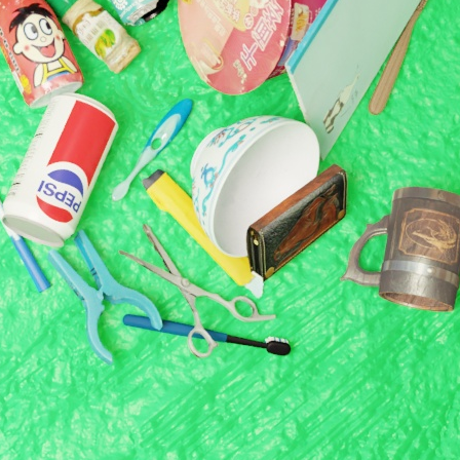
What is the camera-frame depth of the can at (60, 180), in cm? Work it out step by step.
Opposite edges: (91, 98), (29, 239)
True span across the view ≈ 14.4 cm
Apparent span = √((91 - 29)² + (239 - 98)²) = 154 px
Focal length ≈ 940 px
Depth = focal length × true span / apparent span = 940 × 14.4 / 154 = 87.9 cm
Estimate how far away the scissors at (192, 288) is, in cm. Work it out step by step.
Opposite edges: (143, 224), (274, 318)
True span across the view ≈ 15.6 cm
Apparent span = √((274 - 143)² + (318 - 224)²) = 161 px
Depth = focal length × true span / apparent span = 940 × 15.6 / 161 = 91.1 cm
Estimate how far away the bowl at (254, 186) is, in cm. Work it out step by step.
Opposite edges: (246, 118), (246, 256)
True span across the view ≈ 13.3 cm
Apparent span = 256 - 118 = 138 px
Depth = focal length × true span / apparent span = 940 × 13.3 / 138 = 90.6 cm
